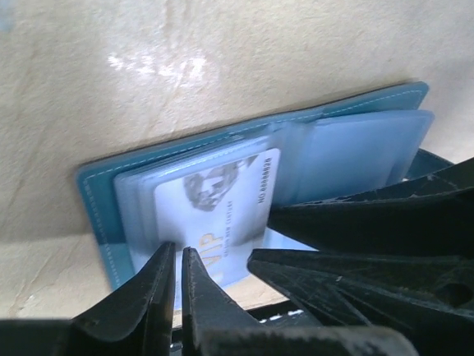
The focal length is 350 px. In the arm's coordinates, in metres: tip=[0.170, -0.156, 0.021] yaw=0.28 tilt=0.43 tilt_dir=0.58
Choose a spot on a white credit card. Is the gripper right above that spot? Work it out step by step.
White credit card: pixel (213, 203)
Spot straight below the gripper: (164, 226)
Error right in the image ≈ 0.016 m
Error up in the image ≈ 0.019 m
Image right, in the arm's axes = (cos(yaw), sin(yaw)) = (cos(0.28), sin(0.28)) = (0.961, 0.276)
Image up, in the arm's axes = (-sin(yaw), cos(yaw)) = (-0.276, 0.961)
Move = error right × image right + error up × image up = 0.016 × (0.961, 0.276) + 0.019 × (-0.276, 0.961) = (0.010, 0.023) m
New position = tip + move = (0.170, -0.156) + (0.010, 0.023) = (0.180, -0.133) m
Distance to move = √(0.010² + 0.023²) = 0.025 m
Lined up (within 0.02 m)? 0.025 ≥ 0.02, so no
